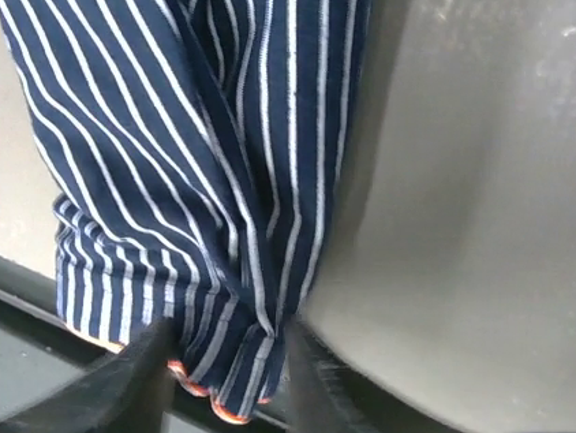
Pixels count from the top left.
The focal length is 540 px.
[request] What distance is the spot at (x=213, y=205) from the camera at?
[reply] 126 mm
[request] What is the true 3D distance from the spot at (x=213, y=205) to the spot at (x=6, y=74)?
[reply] 100 mm
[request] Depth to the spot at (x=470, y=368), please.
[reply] 148 mm
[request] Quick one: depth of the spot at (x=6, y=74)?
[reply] 173 mm
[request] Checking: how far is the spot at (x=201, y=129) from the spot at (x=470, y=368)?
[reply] 97 mm
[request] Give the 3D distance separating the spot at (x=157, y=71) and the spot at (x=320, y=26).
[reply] 35 mm
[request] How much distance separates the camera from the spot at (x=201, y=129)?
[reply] 118 mm
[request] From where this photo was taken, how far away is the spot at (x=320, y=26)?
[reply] 113 mm
